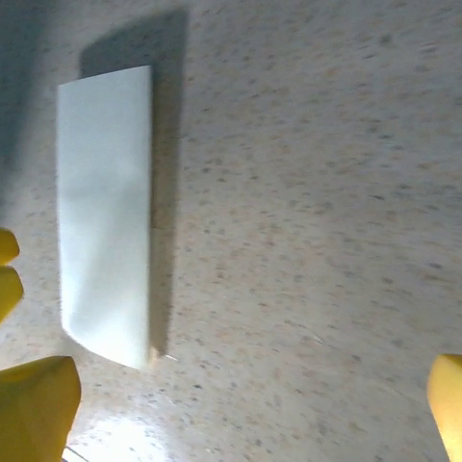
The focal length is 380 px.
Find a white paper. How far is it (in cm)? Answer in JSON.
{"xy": [103, 110], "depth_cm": 26.0}
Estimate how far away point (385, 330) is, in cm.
17.1
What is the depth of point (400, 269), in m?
0.166
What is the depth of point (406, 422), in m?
0.169
